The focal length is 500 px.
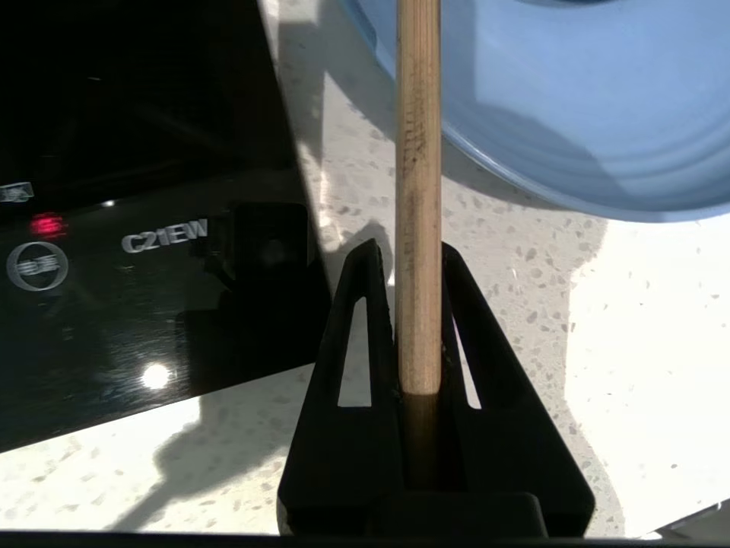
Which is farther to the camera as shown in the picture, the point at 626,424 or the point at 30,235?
the point at 626,424

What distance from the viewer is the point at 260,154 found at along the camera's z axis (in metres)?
0.135

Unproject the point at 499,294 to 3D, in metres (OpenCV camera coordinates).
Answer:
(0.043, 0.006, 0.159)

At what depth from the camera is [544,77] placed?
0.489 feet

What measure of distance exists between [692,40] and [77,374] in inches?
8.10

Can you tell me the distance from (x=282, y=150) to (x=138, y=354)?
0.067 m

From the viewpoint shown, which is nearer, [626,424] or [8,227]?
[8,227]

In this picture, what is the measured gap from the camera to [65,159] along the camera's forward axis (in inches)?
4.91

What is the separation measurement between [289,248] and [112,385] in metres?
0.060

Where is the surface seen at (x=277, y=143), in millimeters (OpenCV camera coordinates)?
(-24, -36, 136)

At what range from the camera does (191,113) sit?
0.130 metres

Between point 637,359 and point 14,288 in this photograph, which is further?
point 637,359

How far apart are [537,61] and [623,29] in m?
0.030

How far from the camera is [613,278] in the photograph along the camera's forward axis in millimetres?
167

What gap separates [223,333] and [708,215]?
13.8cm

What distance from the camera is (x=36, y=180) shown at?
124 millimetres

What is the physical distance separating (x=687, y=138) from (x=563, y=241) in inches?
1.86

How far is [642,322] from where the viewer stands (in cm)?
16.9

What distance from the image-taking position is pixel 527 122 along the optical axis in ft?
0.485

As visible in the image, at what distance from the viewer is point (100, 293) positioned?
128mm

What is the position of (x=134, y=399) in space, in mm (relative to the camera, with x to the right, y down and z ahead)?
(-62, 34, 130)
